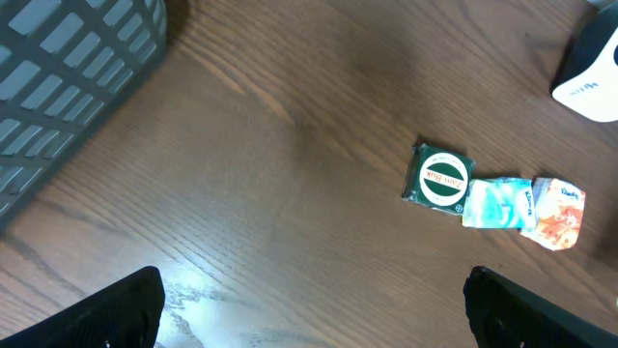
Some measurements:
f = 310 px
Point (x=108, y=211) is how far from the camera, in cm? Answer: The depth of point (x=108, y=211) is 30.4 cm.
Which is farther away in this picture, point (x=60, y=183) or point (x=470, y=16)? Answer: In terms of distance to the camera, between point (x=60, y=183) and point (x=470, y=16) the larger belongs to point (x=470, y=16).
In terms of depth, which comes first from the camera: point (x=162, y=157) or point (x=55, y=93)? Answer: Between point (x=162, y=157) and point (x=55, y=93), the one more in the foreground is point (x=55, y=93).
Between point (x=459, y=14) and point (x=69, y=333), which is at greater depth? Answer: Measured from the camera, the farther of point (x=459, y=14) and point (x=69, y=333) is point (x=459, y=14).
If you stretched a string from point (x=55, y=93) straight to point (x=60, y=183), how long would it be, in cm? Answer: distance from point (x=55, y=93) to point (x=60, y=183) is roughly 13.1 cm
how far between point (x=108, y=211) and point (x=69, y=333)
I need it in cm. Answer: The direct distance between point (x=108, y=211) and point (x=69, y=333) works out to 28.7 cm.
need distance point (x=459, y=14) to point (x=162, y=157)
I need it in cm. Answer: The Euclidean distance from point (x=459, y=14) to point (x=162, y=157) measures 38.1 cm.
